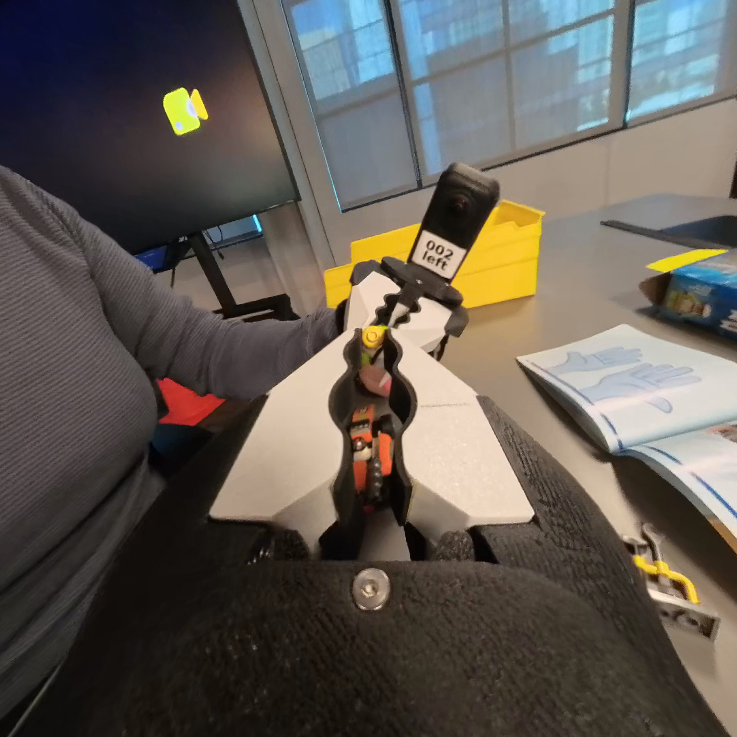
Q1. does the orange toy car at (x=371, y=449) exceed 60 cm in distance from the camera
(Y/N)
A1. N

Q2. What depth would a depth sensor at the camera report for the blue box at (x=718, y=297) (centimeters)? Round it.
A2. 25 cm

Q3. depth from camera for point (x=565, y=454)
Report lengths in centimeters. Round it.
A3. 21 cm

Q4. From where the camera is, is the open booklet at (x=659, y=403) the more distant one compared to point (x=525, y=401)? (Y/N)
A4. N

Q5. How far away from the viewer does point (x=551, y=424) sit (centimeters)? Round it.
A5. 24 cm

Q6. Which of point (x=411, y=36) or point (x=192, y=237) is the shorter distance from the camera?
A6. point (x=192, y=237)

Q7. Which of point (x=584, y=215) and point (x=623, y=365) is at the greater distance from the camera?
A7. point (x=584, y=215)

